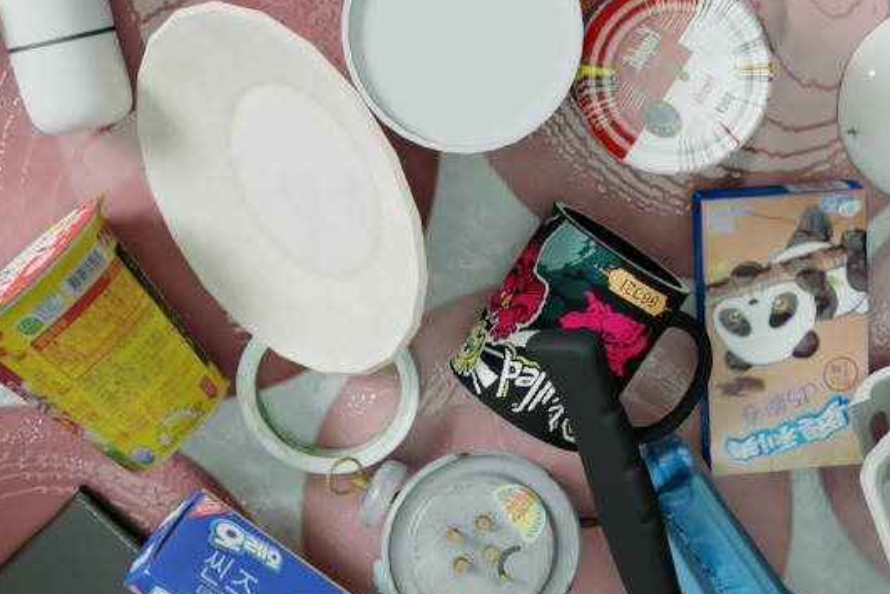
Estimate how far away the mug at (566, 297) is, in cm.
77.9
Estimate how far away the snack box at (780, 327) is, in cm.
81.0
